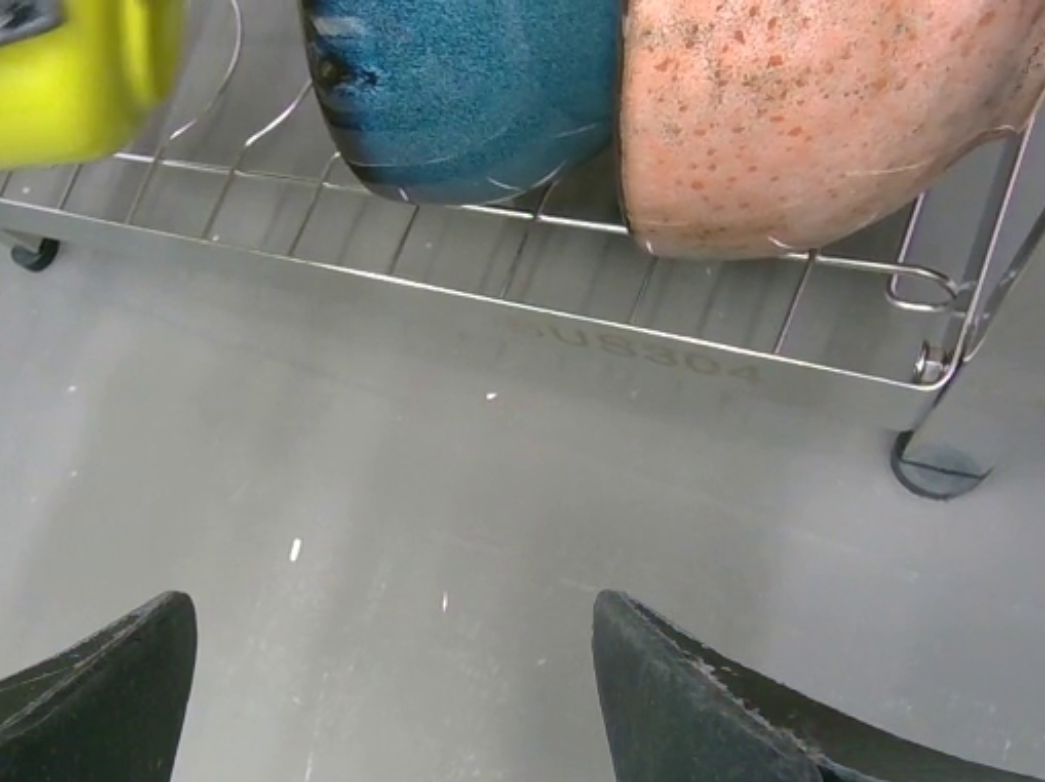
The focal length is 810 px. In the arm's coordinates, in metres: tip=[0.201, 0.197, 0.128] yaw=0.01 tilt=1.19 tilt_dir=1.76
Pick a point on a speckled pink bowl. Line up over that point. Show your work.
Speckled pink bowl: pixel (785, 122)
Spot straight below the gripper: (545, 657)
Offset right in the image: about 0.075 m
Offset up in the image: about 0.074 m
Image right, in the arm's axes = (cos(yaw), sin(yaw)) = (cos(0.01), sin(0.01)) = (1.000, 0.010)
Image up, in the arm's axes = (-sin(yaw), cos(yaw)) = (-0.010, 1.000)
Move = offset right * image right + offset up * image up = 0.075 * (1.000, 0.010) + 0.074 * (-0.010, 1.000) = (0.074, 0.075) m
Goal = tip + move = (0.201, 0.197) + (0.074, 0.075) = (0.275, 0.272) m
Length of the move = sqrt(0.074^2 + 0.075^2) = 0.105 m
Lined up before moving (within 0.02 m)? 0.105 >= 0.02, so no
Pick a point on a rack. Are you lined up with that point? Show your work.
Rack: pixel (857, 329)
Spot straight below the gripper: (545, 657)
Offset right in the image: about 0.099 m
Offset up in the image: about 0.092 m
Image right, in the arm's axes = (cos(yaw), sin(yaw)) = (cos(0.01), sin(0.01)) = (1.000, 0.010)
Image up, in the arm's axes = (-sin(yaw), cos(yaw)) = (-0.010, 1.000)
Move = offset right * image right + offset up * image up = 0.099 * (1.000, 0.010) + 0.092 * (-0.010, 1.000) = (0.098, 0.093) m
Goal = tip + move = (0.201, 0.197) + (0.098, 0.093) = (0.299, 0.290) m
Length of the move = sqrt(0.098^2 + 0.093^2) = 0.135 m
Lined up (within 0.02 m)? 0.135 >= 0.02, so no
